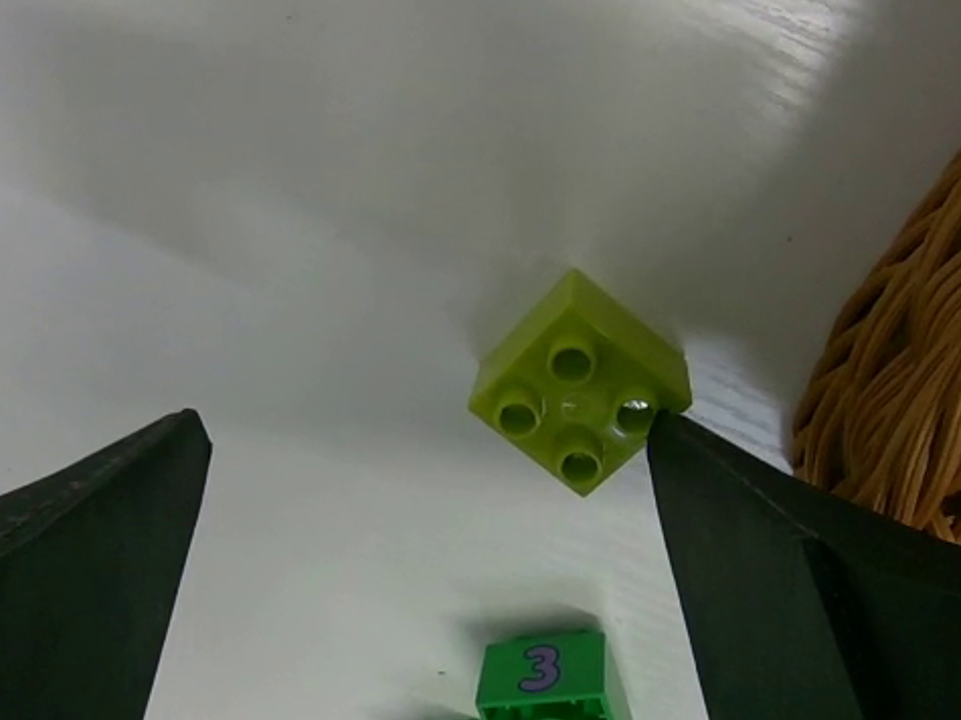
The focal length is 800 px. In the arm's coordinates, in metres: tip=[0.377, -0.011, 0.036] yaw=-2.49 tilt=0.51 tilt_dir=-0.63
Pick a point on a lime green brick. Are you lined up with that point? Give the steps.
Lime green brick: at (581, 377)
Where the gripper would land: (450, 368)
Offset right in the image ≈ 0.028 m
Offset up in the image ≈ 0.009 m
Image right, in the arm's axes = (cos(yaw), sin(yaw)) = (cos(-2.49), sin(-2.49)) = (-0.795, -0.606)
Image up, in the arm's axes = (-sin(yaw), cos(yaw)) = (0.606, -0.795)
Move = offset right × image right + offset up × image up = 0.028 × (-0.795, -0.606) + 0.009 × (0.606, -0.795) = (-0.017, -0.024) m
Goal = tip + move = (0.377, -0.011) + (-0.017, -0.024) = (0.360, -0.035) m
Distance to move = √((-0.017)² + (-0.024)²) = 0.029 m
Lined up (within 0.02 m)? 0.029 ≥ 0.02, so no
